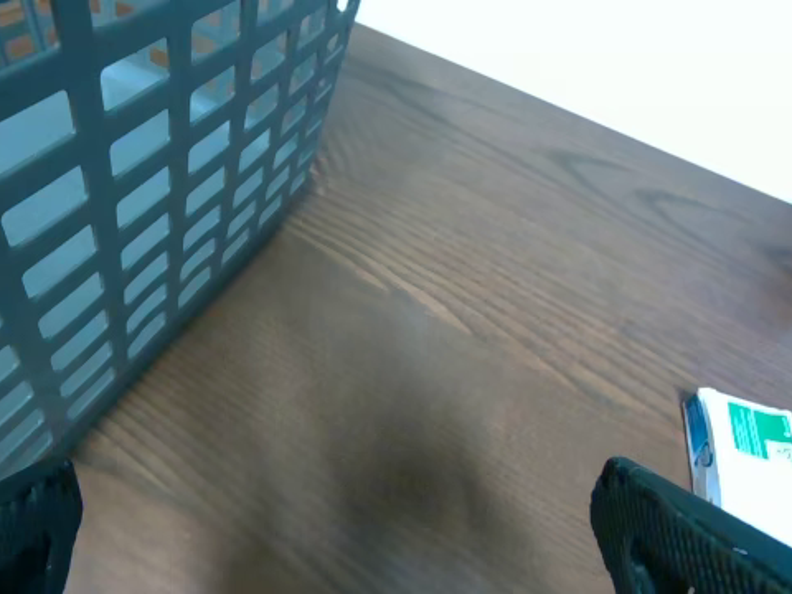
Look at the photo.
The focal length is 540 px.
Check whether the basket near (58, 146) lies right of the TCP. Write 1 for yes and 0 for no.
0

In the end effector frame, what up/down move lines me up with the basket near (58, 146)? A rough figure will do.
5 cm up.

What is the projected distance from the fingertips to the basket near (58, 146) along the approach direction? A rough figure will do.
Approx. 6 cm.

